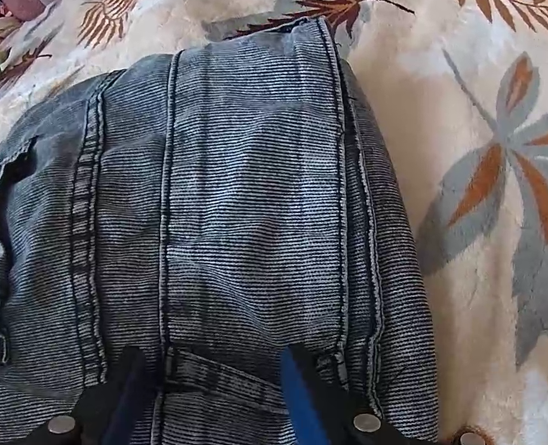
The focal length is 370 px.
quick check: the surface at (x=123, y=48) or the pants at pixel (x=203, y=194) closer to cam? The pants at pixel (x=203, y=194)
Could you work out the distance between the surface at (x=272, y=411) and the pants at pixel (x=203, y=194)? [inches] About 3.2 in
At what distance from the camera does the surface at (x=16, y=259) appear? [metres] About 0.130 m
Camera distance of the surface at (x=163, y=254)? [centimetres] About 12.9 cm
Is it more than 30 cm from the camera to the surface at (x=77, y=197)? No
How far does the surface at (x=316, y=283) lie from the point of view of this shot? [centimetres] About 12.1 cm
